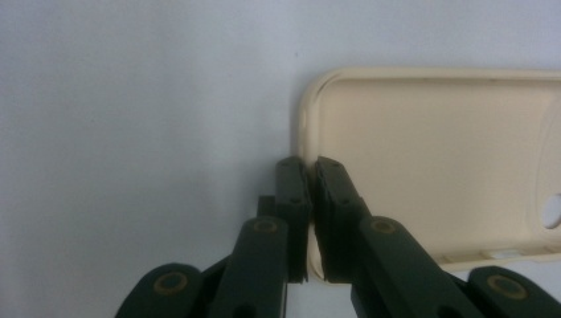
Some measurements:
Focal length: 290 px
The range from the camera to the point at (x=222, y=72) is 10 cm.
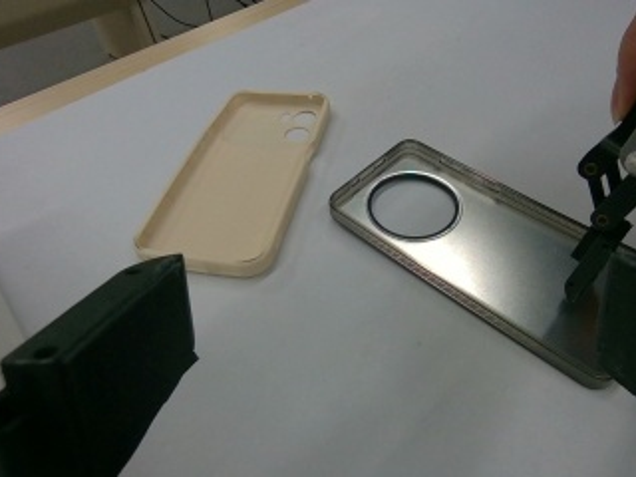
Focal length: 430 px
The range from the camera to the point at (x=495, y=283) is 21 cm.
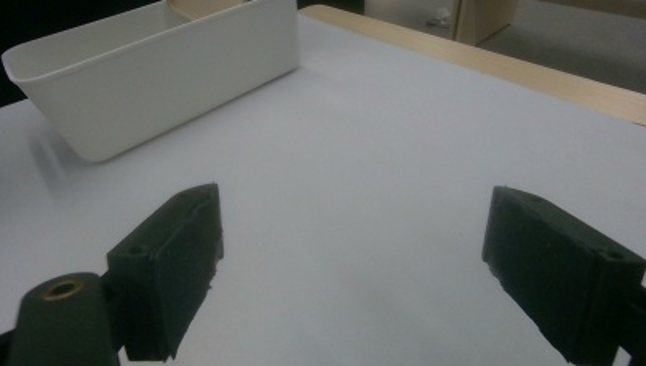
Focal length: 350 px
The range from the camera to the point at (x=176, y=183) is 30 cm.
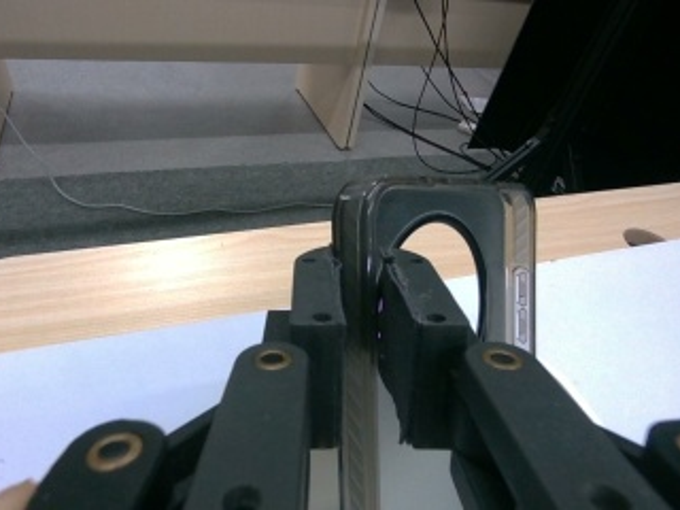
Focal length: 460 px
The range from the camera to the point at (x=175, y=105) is 182 cm.
